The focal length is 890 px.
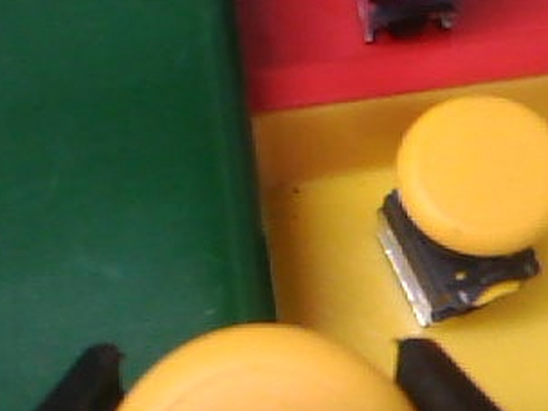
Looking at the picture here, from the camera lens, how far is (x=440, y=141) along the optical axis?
20.3 cm

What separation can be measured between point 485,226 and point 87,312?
0.296ft

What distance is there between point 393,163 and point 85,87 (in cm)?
10.5

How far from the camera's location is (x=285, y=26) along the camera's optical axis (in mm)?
297

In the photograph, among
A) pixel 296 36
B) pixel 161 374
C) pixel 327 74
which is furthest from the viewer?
pixel 296 36

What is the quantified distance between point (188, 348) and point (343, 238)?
178 millimetres

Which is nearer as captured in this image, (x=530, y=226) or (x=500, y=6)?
(x=530, y=226)

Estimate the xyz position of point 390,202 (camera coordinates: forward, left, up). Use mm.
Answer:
(240, -31, 1)

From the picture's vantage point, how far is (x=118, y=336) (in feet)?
0.644

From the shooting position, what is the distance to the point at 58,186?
21.0 cm

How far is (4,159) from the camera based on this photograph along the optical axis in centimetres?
21.3

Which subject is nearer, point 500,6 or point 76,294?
point 76,294

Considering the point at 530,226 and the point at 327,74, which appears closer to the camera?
the point at 530,226

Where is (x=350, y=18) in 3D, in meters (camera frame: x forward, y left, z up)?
(0.297, -0.026, 0.063)

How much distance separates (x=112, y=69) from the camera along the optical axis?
0.722 feet

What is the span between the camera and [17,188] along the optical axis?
21.0 centimetres

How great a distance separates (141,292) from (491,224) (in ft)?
0.259

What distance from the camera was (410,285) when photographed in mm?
256

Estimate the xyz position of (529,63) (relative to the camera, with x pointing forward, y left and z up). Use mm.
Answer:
(257, -74, 41)

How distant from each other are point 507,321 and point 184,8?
130 millimetres

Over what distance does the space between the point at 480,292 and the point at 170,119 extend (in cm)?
9.0

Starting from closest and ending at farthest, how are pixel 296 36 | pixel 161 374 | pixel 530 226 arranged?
pixel 161 374
pixel 530 226
pixel 296 36

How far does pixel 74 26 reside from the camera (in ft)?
0.737
